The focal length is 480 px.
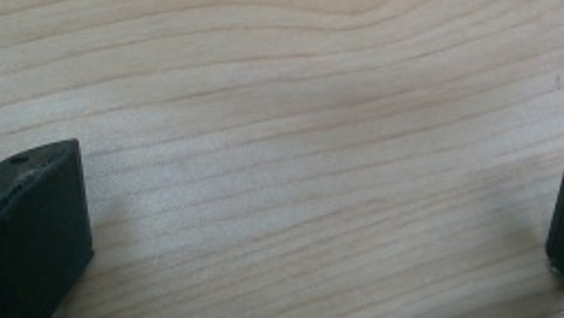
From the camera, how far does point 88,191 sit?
0.330ft

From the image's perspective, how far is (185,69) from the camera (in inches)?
4.45

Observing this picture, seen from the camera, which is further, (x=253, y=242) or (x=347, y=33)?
(x=347, y=33)

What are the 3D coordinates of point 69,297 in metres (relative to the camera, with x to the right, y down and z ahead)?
(-0.041, 0.027, 0.092)

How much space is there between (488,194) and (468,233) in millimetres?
10

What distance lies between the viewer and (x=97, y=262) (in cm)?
9.5

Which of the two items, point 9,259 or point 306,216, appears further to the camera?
point 306,216

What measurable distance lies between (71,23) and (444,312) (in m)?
0.11

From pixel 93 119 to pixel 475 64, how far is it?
9.1cm

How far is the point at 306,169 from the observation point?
0.10 m

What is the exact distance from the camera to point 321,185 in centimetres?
10.2

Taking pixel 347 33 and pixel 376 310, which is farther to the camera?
pixel 347 33

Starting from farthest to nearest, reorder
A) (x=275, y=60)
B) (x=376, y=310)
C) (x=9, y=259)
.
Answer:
(x=275, y=60) → (x=376, y=310) → (x=9, y=259)

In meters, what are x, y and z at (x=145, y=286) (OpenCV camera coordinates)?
(-0.027, 0.025, 0.093)

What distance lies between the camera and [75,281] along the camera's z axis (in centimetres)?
8.6

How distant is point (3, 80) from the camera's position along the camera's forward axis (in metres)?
0.11

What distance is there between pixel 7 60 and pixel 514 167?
120 mm

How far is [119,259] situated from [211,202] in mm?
21

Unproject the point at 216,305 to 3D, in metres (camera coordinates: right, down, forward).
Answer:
(-0.013, 0.028, 0.092)

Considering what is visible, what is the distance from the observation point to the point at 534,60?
4.57 inches

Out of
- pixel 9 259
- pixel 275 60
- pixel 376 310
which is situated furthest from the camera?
pixel 275 60

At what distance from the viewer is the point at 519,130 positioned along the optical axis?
10.9 centimetres
